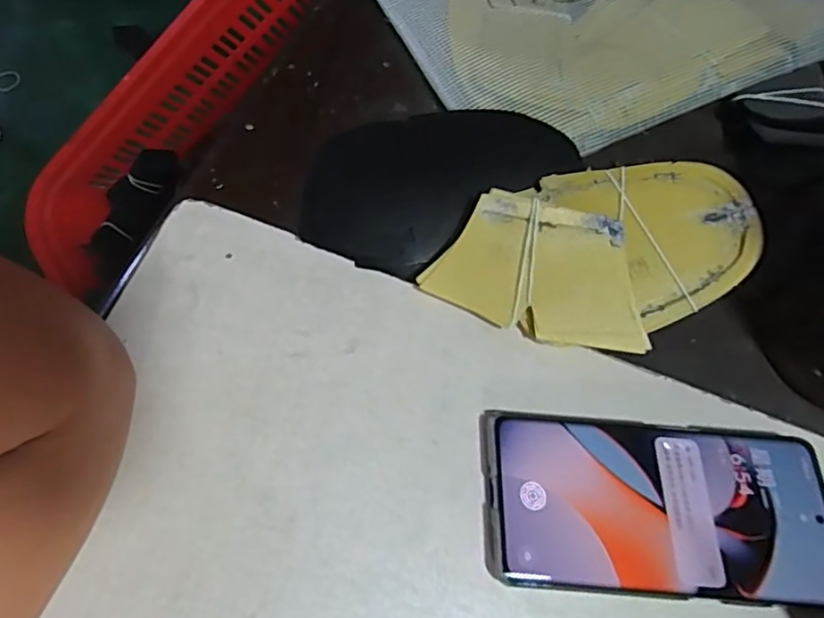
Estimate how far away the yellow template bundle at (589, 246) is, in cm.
33.6
